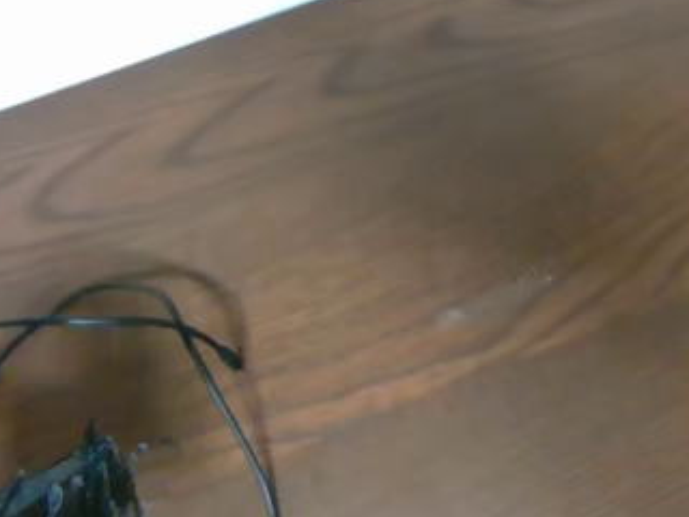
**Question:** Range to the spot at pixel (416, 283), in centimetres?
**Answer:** 48.2

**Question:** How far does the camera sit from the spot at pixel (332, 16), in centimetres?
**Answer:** 59.5

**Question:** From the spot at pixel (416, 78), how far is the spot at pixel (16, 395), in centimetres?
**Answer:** 36.3

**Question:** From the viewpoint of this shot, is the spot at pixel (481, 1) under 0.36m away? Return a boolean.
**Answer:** false

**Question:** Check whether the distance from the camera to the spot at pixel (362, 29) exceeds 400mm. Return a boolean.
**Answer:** true

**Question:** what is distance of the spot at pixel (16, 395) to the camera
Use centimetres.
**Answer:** 52.2

